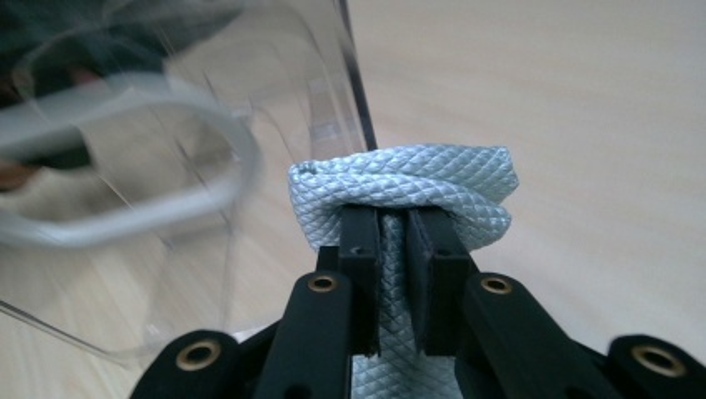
1. How long would a straight line from the oval handle cut-out at pixel [125, 167] to the point at [478, 221] be?
331 mm.
2. Find the depth of the oval handle cut-out at pixel [125, 167].
323 mm.
3. Find the distance between the folded pale-blue cloth at pixel [403, 188] and the camera.
91 mm.
